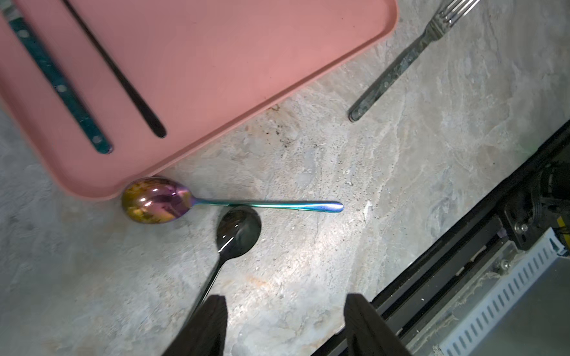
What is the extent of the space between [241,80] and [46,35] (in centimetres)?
16.6

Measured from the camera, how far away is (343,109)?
249mm

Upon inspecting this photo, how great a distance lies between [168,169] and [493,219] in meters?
0.400

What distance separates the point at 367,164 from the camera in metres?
0.253

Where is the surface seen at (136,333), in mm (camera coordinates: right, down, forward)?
(-135, 132, 196)

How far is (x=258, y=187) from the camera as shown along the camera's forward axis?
225 millimetres

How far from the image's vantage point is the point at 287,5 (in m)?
0.238

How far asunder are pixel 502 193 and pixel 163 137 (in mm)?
420

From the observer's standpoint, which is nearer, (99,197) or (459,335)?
(99,197)

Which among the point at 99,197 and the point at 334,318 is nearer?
the point at 99,197

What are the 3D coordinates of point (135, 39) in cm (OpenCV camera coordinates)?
(-13.9, -12.0, 20.3)

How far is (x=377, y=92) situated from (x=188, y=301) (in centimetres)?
28.9

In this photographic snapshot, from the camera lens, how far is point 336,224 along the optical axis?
242 mm

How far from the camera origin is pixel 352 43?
0.833ft

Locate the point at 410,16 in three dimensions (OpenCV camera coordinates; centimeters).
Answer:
(15.8, -19.0, 27.4)

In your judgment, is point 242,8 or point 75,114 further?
point 242,8

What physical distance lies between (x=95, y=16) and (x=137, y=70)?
0.054 metres

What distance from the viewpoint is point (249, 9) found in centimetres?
22.8

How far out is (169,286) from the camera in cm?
20.3

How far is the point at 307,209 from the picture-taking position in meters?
0.233

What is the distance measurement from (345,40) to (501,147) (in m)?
0.258
